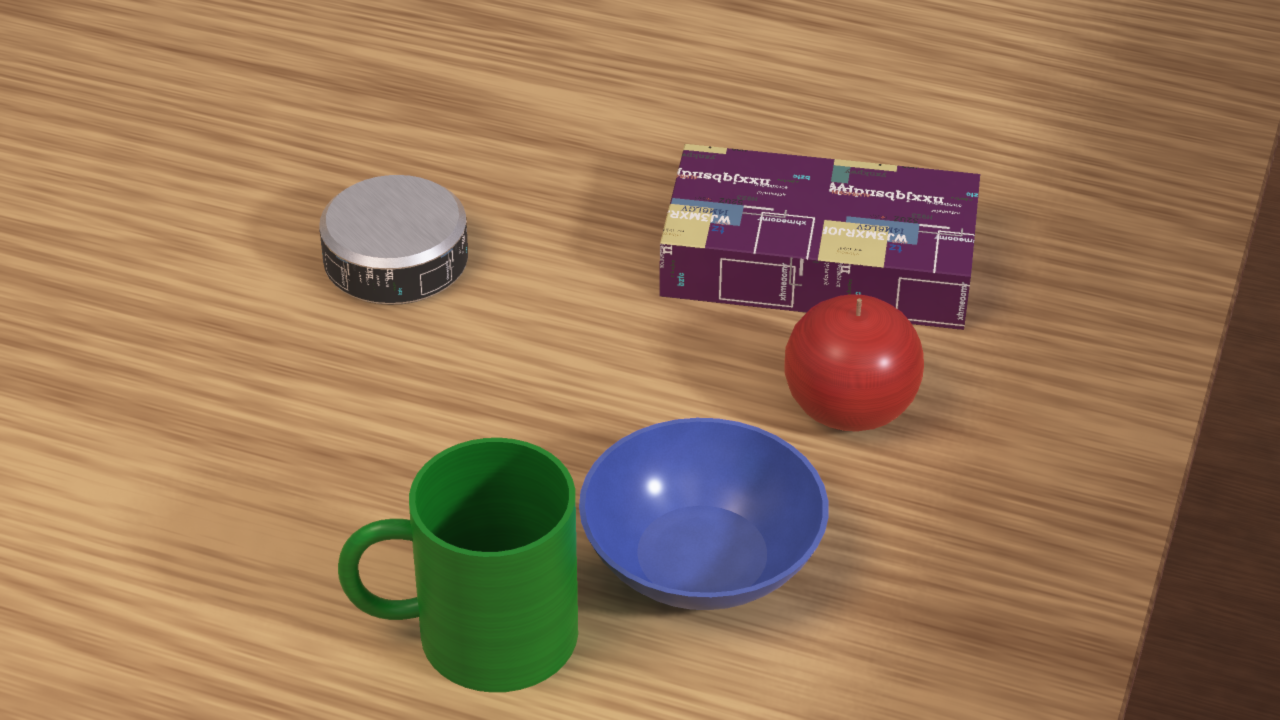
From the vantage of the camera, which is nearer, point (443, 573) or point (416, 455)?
point (443, 573)

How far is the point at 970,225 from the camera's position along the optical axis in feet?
4.428

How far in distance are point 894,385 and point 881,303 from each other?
0.048 metres

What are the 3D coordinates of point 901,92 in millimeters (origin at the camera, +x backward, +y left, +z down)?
(-1515, -168, -172)

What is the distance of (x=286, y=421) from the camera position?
4.223 feet

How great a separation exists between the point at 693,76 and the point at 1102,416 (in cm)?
38.7

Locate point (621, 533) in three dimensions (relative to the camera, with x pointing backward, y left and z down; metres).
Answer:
(-1.210, 0.010, 0.089)

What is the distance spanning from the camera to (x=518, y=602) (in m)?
1.106

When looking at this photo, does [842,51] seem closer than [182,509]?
No

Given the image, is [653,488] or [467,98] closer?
[653,488]

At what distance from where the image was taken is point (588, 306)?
1359mm

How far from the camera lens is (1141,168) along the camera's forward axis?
1.457 m

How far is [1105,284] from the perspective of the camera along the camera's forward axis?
1.375 m

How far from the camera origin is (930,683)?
45.36 inches

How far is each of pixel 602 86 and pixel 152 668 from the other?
53.4 centimetres

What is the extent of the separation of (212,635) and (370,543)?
115 mm

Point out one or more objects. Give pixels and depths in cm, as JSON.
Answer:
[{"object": "box", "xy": [819, 233], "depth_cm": 134.4}, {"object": "mug", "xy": [477, 594], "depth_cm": 110.0}]

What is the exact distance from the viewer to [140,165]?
1455 mm
